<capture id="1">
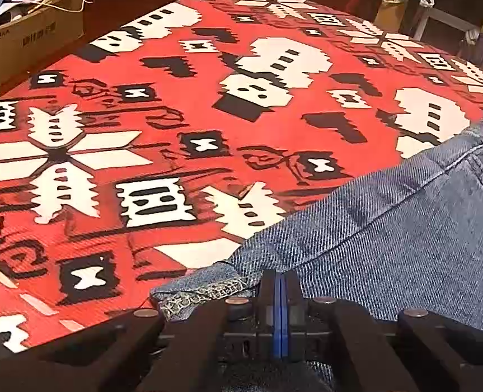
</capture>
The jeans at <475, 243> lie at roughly 20 centimeters from the camera.
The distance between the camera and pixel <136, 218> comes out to 19 centimeters.
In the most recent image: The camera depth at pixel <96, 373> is 7 centimeters.
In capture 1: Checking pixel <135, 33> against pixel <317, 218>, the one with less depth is pixel <317, 218>.
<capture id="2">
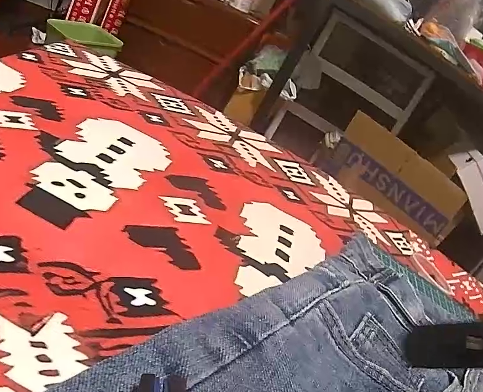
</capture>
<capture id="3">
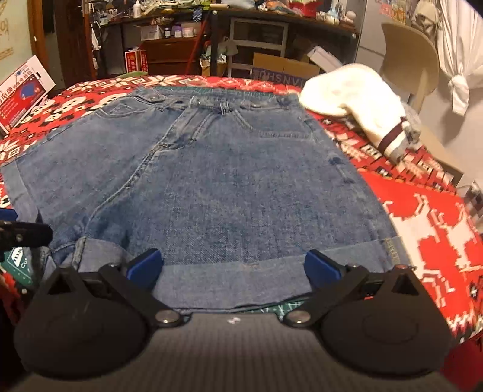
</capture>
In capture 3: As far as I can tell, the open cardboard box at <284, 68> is 132 centimeters from the camera.
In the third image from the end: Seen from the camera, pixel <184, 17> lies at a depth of 37 centimeters.
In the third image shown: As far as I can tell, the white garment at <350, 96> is 34 centimeters from the camera.
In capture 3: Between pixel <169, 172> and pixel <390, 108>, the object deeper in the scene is pixel <390, 108>.
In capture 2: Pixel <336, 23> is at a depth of 168 centimeters.
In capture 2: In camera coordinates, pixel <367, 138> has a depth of 153 centimeters.
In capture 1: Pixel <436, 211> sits 21 centimeters from the camera.
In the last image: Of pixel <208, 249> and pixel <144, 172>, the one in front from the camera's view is pixel <208, 249>.
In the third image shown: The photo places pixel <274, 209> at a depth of 19 centimeters.
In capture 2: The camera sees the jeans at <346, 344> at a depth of 24 centimeters.
